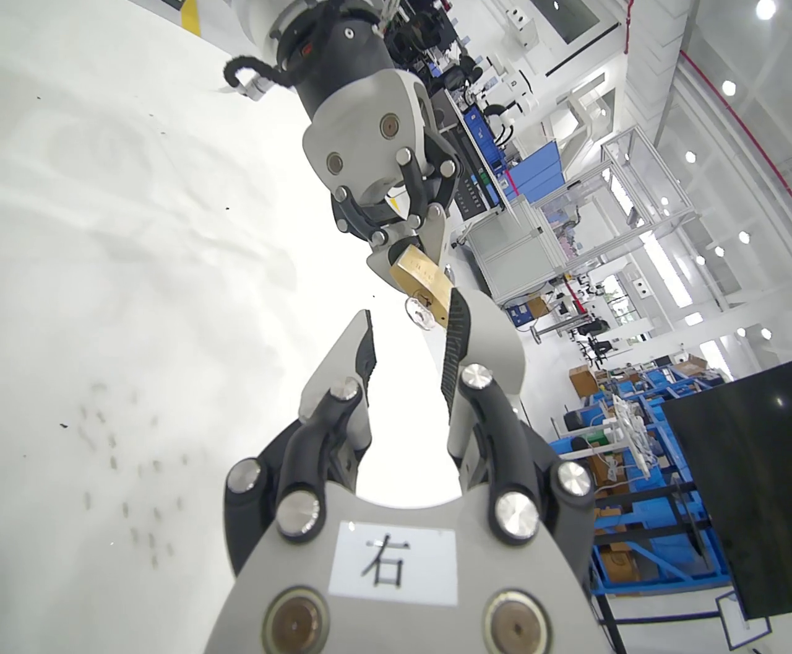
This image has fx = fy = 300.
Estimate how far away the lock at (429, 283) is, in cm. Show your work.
Actual span ≈ 2.2 cm
Endpoints: (415, 298), (442, 270)
Span in pixels = √((442 − 415)² + (298 − 270)²) = 39 px
Depth = focal length × actual span ÷ span in pixels = 300 × 2.2 ÷ 39 = 16.9 cm
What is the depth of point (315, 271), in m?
0.389
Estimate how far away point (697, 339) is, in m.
5.010
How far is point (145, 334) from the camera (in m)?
0.215
